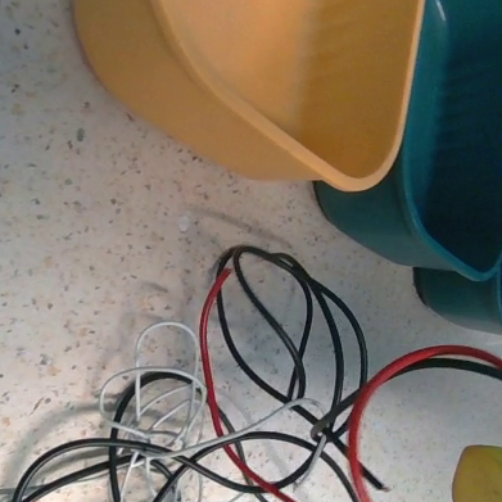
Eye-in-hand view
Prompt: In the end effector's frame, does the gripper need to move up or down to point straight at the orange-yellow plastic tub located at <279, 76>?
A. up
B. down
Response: A

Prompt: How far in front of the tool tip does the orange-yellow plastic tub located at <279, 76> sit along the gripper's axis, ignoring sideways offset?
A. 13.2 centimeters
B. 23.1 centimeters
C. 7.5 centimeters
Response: B

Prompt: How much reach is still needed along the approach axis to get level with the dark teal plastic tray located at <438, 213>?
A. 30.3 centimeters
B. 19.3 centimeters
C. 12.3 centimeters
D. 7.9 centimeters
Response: A

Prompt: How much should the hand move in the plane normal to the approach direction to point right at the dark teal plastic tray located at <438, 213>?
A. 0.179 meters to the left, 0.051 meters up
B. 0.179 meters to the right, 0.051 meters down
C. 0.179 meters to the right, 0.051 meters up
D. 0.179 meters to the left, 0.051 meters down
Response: B

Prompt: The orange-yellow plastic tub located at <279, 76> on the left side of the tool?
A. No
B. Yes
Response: A

